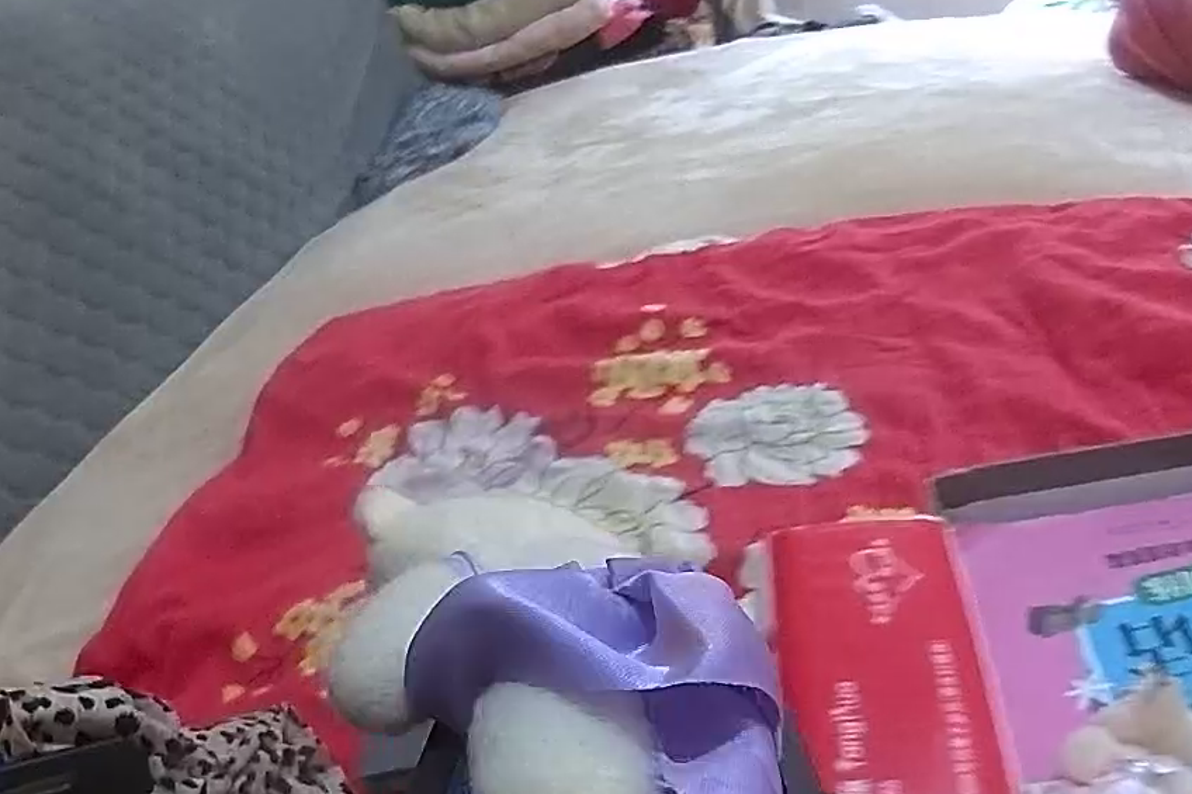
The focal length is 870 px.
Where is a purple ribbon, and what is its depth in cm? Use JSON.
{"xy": [659, 634], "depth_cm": 10.1}
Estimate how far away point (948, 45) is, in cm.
130.2
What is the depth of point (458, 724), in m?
0.101
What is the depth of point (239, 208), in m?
1.113
